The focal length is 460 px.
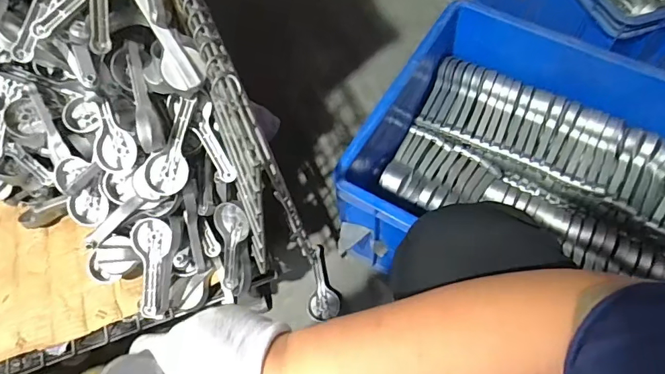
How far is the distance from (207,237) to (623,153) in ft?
2.067

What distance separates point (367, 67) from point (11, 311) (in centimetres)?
78.8

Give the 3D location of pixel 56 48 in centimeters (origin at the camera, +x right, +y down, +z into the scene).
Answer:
(-34.1, -17.0, 57.0)

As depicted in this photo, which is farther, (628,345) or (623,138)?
(623,138)

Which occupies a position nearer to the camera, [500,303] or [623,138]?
[500,303]

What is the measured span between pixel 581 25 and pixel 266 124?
22.56 inches

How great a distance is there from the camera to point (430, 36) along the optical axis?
0.717 m

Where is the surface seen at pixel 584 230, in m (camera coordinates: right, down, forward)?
(0.388, 0.067, 0.710)

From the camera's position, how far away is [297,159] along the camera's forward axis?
93.8 centimetres

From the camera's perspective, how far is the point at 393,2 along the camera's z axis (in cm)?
108.6

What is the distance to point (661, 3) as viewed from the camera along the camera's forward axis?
723 millimetres

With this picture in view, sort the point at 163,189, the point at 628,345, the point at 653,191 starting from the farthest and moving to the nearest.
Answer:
the point at 653,191, the point at 163,189, the point at 628,345

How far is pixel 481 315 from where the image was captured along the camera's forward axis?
29.9 centimetres

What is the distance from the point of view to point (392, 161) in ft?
2.576

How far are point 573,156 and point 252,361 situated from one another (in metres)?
0.615

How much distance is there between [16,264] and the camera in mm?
742

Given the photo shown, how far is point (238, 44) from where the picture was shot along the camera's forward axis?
99.6cm

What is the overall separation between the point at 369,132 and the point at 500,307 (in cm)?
39.0

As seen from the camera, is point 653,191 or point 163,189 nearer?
point 163,189

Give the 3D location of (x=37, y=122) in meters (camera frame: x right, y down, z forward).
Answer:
(-0.433, -0.094, 0.677)

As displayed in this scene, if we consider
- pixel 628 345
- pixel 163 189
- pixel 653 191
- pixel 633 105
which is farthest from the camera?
pixel 633 105

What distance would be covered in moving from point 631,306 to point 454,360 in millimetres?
106

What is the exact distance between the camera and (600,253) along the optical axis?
705 mm
